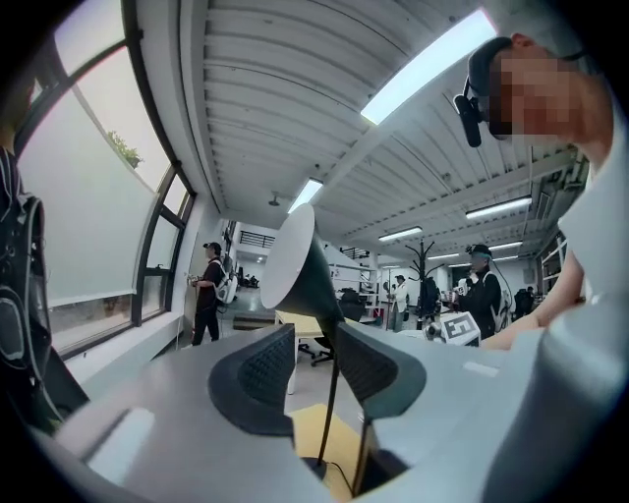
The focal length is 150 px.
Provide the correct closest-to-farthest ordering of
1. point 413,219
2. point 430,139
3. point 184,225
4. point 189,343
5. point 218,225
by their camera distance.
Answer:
point 430,139
point 189,343
point 184,225
point 413,219
point 218,225

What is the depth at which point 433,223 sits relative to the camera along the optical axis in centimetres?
298.4

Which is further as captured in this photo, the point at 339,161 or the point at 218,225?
the point at 218,225

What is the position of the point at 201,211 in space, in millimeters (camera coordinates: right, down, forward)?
(-2008, -727, 2273)

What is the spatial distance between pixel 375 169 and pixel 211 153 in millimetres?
2389

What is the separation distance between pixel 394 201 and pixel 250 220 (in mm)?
3457

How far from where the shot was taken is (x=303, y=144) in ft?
5.247

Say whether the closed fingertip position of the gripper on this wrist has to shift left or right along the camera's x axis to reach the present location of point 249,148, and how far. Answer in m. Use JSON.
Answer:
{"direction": "left", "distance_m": 0.866}

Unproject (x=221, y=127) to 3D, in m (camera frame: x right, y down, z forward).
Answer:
(-1.089, -1.495, 1.287)

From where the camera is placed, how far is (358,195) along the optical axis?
258.3 centimetres

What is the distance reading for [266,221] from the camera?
3894 mm

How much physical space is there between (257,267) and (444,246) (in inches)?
255.90

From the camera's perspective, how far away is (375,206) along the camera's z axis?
286.1cm

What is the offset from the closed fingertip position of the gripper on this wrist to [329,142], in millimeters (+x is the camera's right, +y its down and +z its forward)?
(199, -1363, 1427)

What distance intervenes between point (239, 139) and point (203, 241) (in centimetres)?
175.1

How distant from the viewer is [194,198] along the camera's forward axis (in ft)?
7.312

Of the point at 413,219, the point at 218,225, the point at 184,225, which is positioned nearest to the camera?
the point at 184,225

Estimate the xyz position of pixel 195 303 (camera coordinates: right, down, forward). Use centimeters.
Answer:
(-195.4, 86.0, 200.7)

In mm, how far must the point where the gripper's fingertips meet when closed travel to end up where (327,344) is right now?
2110

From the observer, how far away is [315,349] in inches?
92.47

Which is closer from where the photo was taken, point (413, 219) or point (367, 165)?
point (367, 165)

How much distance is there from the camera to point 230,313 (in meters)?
3.295

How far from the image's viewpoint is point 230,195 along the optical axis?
288.5 cm

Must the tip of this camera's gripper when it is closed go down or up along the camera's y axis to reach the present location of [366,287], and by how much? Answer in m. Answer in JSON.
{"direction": "down", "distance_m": 1.035}

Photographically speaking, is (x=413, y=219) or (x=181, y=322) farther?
(x=413, y=219)

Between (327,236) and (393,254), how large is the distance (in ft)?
7.028

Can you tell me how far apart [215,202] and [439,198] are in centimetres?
455.8
